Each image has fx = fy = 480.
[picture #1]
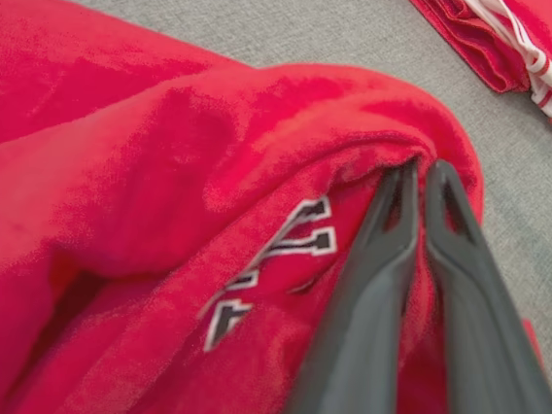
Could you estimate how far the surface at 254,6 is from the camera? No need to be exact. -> 217 millimeters
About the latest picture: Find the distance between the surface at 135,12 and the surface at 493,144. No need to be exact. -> 167 millimeters
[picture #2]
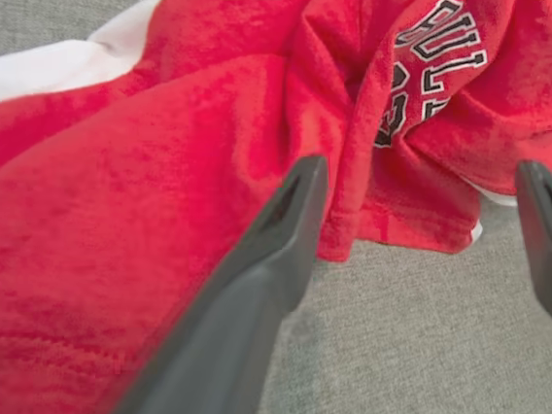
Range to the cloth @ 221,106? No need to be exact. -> 136 millimeters
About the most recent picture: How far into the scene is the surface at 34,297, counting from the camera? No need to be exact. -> 118 millimeters
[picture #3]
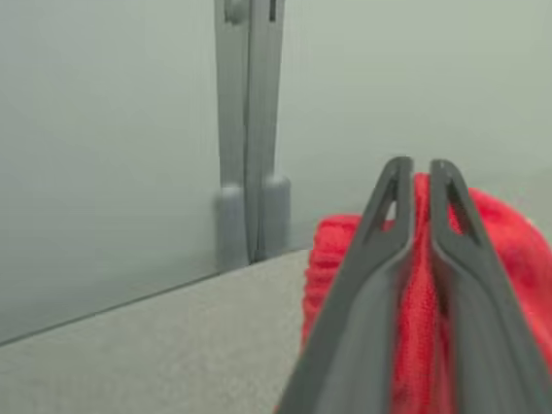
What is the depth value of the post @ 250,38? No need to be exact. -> 553 millimeters
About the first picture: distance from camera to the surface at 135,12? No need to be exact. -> 202 millimeters
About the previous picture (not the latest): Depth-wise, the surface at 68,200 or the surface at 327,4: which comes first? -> the surface at 68,200
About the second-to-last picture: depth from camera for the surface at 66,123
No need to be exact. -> 135 millimeters
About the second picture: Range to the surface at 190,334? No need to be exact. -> 72 millimeters
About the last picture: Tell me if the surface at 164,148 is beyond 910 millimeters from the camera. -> nope
